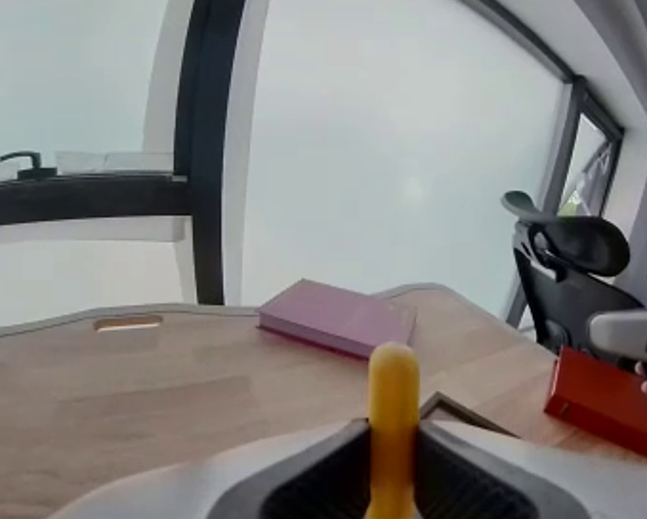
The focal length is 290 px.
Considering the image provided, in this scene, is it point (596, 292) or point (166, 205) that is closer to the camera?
point (596, 292)

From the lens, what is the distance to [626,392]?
0.823ft

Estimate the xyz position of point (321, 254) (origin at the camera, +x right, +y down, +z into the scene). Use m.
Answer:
(-0.007, -0.017, 1.006)

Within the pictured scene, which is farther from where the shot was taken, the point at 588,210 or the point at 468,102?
the point at 588,210

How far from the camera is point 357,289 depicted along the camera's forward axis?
1110mm

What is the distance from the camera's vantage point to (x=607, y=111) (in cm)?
125.0

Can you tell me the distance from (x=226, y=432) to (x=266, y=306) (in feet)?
0.74

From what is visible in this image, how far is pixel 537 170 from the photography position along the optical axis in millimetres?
1267

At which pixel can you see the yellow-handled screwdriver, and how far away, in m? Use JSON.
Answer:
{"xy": [392, 449], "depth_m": 0.090}

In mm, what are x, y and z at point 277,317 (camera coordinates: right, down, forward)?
(-72, 89, 443)

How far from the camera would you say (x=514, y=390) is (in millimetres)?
328

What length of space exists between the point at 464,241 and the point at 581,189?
1.36 metres

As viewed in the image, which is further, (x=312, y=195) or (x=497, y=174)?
(x=497, y=174)

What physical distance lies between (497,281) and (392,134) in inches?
42.21

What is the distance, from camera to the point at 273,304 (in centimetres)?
48.3

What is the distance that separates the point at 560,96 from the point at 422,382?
5.784 feet

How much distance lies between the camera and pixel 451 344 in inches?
17.37

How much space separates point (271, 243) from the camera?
3.057 ft
